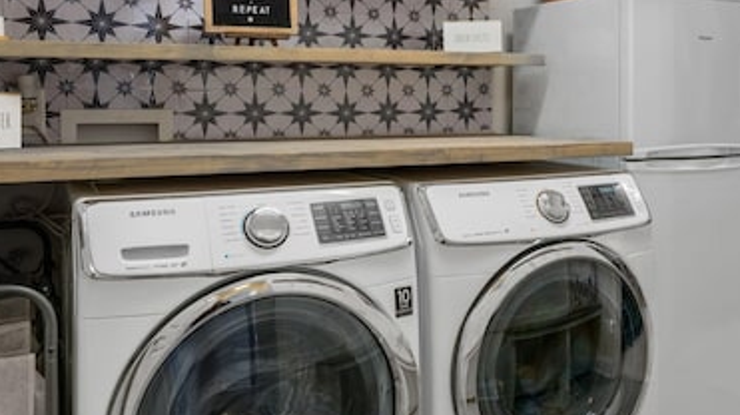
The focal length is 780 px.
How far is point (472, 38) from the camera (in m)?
2.596
